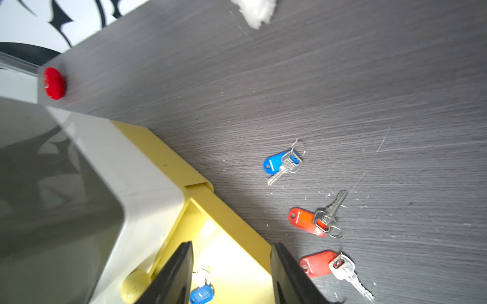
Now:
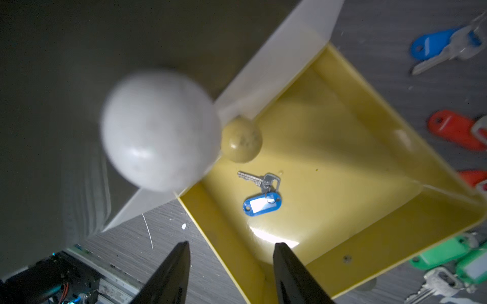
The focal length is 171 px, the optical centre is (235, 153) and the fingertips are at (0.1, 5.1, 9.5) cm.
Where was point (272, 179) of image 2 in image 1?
[204, 273]
